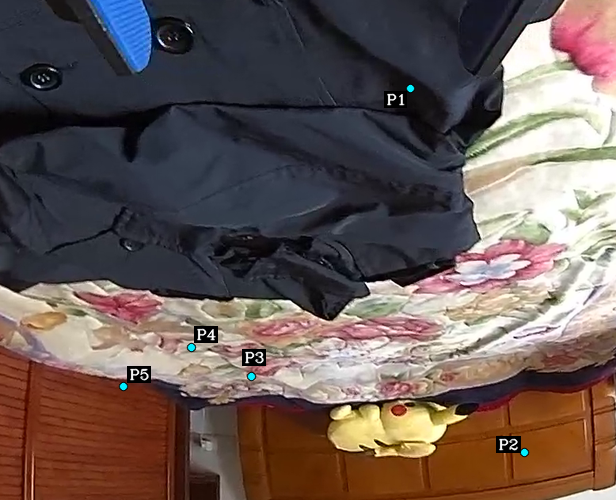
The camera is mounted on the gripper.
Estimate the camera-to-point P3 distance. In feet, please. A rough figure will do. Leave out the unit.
4
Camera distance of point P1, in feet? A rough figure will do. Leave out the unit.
1
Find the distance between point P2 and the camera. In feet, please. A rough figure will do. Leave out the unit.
5
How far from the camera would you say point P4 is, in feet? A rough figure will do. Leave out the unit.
3
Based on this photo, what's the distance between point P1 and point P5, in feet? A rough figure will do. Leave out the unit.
5
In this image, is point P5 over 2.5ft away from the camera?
Yep
